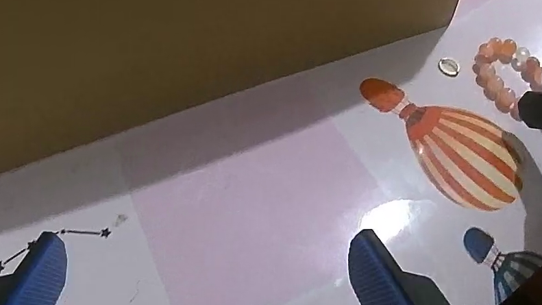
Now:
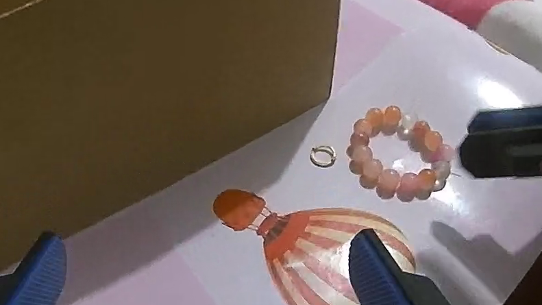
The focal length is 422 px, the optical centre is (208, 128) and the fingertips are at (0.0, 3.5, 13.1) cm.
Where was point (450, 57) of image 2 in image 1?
out of view
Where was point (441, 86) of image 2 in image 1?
out of view
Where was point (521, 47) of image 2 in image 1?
out of view
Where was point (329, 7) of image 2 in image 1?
out of view
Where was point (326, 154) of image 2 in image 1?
[451, 67]
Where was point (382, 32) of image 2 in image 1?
out of view
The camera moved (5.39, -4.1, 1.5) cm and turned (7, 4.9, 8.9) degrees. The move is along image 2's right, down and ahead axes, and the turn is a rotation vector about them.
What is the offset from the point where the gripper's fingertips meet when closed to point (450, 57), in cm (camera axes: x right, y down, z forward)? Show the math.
In image 1: out of view, so can't triangulate
Estimated depth ≈ 22.8 cm
Right of the camera ≈ 15.0 cm
Down from the camera ≈ -4.4 cm
From the fingertips = (right, down, depth) - fingertips = (15.0, -4.4, 22.8) - (0.0, 3.5, 13.1) = (15.0, -7.9, 9.7) cm
Would closing now pinch that exact spot? no
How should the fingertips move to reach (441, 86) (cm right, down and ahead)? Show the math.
In image 1: out of view, so can't triangulate
Estimated depth ≈ 21.7 cm
Right of the camera ≈ 13.5 cm
Down from the camera ≈ -2.4 cm
From the fingertips = (right, down, depth) - fingertips = (13.5, -2.4, 21.7) - (0.0, 3.5, 13.1) = (13.5, -5.9, 8.6) cm
Would closing now pinch that exact spot? no
